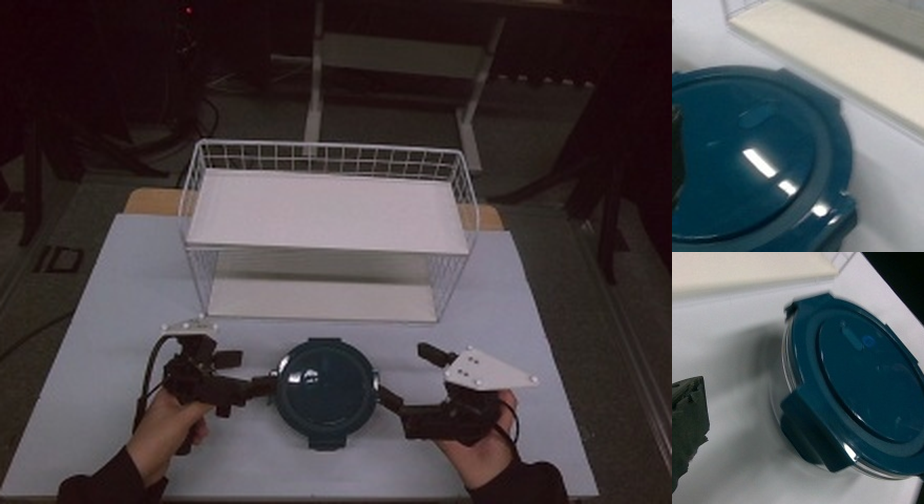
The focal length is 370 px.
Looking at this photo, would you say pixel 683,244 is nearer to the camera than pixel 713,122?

Yes

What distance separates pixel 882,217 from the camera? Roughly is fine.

0.24 meters

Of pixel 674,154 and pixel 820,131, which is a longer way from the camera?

Pixel 820,131

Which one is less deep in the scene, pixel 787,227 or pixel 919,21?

Pixel 787,227

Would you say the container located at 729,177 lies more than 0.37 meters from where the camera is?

No

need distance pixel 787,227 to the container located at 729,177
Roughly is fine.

0.04 meters

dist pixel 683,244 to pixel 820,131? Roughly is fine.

0.09 meters

